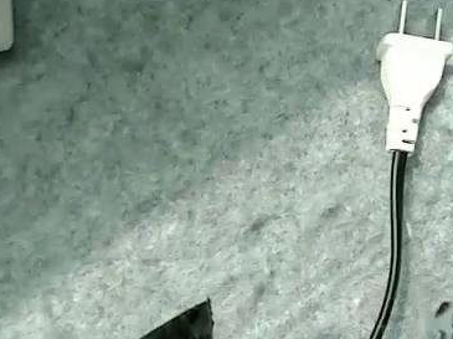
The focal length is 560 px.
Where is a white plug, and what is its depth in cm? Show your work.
Pixel: (412, 60)
Edge pixels: (381, 67), (434, 87)
Apparent span = √((434 − 381)² + (87 − 67)²) = 57 px
True span ≈ 2.0 cm
Distance from the camera = focal length × true span ÷ apparent span = 560 × 2.0 ÷ 57 = 19.6 cm
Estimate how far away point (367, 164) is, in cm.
19.5
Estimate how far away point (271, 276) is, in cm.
19.4
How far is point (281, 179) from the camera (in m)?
0.195
